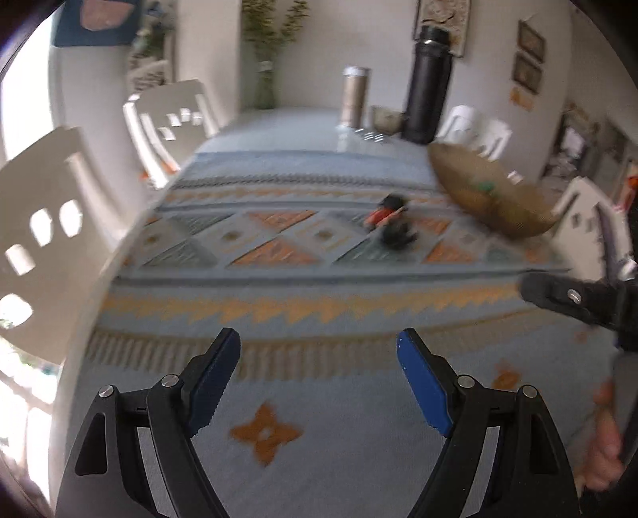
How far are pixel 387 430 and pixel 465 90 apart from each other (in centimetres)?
135.1

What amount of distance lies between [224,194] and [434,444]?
13.80 inches

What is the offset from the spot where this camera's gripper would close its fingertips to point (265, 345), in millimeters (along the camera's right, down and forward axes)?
(-36, 22, 35)

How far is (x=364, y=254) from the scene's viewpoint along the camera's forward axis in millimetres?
243

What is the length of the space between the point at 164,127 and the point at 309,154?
0.429 metres

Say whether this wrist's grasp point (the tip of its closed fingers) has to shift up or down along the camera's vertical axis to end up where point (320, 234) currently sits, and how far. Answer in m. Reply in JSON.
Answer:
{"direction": "up", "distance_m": 0.069}

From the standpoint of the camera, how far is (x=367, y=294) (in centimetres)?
20.7

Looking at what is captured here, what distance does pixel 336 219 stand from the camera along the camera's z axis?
28.1 centimetres

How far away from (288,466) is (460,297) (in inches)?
8.27

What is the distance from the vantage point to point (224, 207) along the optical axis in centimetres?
28.3

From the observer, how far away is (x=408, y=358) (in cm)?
9.9

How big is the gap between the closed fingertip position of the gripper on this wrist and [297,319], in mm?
56

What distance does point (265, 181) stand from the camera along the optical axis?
0.336 meters

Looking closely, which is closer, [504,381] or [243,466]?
[243,466]

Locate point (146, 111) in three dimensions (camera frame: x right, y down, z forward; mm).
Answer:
(-417, -379, 402)

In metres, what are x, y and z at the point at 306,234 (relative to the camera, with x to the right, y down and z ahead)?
(-0.010, -0.034, 0.257)

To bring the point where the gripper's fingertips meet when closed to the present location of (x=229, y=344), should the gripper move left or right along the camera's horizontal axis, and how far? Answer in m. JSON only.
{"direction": "left", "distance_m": 0.038}

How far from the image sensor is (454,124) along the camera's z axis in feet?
2.623

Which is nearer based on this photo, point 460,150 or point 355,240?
point 355,240

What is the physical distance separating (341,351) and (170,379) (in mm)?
123

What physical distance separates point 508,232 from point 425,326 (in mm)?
231

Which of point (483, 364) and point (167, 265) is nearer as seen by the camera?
point (483, 364)

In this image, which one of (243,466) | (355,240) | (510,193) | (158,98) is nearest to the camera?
(243,466)

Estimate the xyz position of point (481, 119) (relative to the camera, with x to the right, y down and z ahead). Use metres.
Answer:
(0.632, -0.561, 0.650)

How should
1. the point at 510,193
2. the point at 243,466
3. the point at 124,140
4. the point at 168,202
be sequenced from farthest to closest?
1. the point at 124,140
2. the point at 510,193
3. the point at 168,202
4. the point at 243,466

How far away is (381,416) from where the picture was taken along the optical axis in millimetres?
134

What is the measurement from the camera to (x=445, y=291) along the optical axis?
0.709 feet
